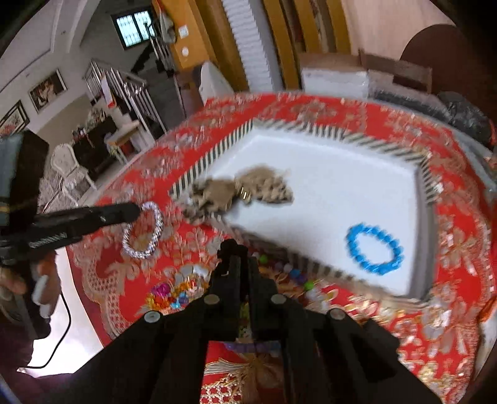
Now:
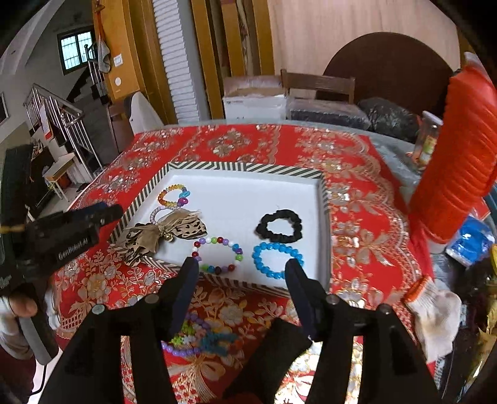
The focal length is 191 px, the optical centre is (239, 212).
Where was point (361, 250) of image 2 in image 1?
[453, 250]
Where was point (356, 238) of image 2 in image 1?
[450, 236]
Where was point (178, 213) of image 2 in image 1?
[261, 170]
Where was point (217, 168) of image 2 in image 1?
[310, 132]
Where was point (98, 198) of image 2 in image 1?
[161, 155]
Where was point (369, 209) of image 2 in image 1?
[460, 206]
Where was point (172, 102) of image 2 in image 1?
[245, 75]
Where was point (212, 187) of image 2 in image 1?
[299, 151]
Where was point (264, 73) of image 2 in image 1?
[340, 52]
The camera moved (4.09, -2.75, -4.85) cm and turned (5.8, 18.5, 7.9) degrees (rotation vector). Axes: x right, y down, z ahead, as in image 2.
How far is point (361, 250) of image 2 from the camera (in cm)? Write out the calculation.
In image 1: (453, 250)
Lens distortion: too large to triangulate
Estimated depth ≈ 23.9 cm
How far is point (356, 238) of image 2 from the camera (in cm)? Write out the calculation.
In image 1: (450, 236)
Lens distortion: too large to triangulate
Estimated depth ≈ 25.4 cm
